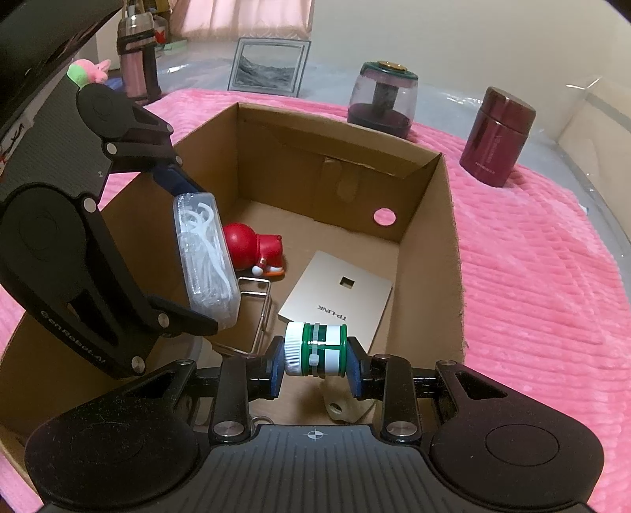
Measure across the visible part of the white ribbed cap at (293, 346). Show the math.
Real size ≈ 2.6 cm
Edges: (292, 375), (295, 322)
Apparent size = √((295 − 292)² + (375 − 322)²) = 53 px
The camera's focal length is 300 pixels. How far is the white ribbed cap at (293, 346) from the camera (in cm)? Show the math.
Distance = focal length × real size / apparent size = 300 × 2.6 / 53 = 14.7 cm
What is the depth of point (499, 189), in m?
0.481
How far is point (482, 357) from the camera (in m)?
0.259
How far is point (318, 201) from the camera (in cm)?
32.5
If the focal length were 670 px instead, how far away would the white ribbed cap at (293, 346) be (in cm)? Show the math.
Distance = focal length × real size / apparent size = 670 × 2.6 / 53 = 32.9 cm
